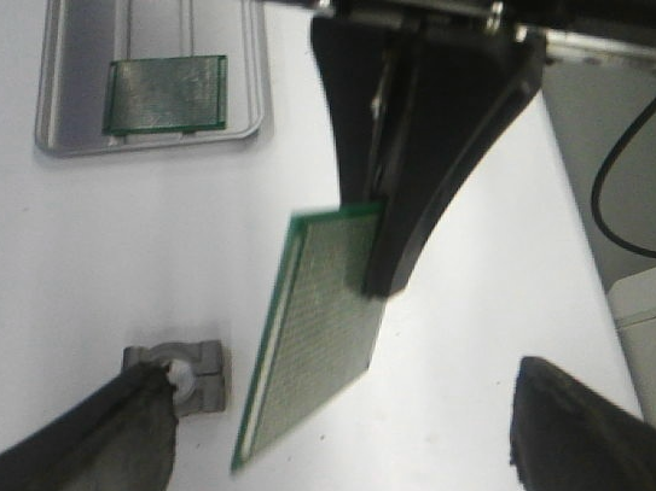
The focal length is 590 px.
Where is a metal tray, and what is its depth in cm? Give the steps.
Pixel: (90, 33)
Edge pixels: (41, 77), (263, 77)
Size in the image = 263 - 41 = 222 px
Physical size ~ 14.8 cm
Distance = focal length * physical size / size in the image = 590 * 14.8 / 222 = 39.3 cm
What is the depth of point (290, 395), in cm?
14.3
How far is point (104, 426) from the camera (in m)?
0.087
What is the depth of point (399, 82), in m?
0.137
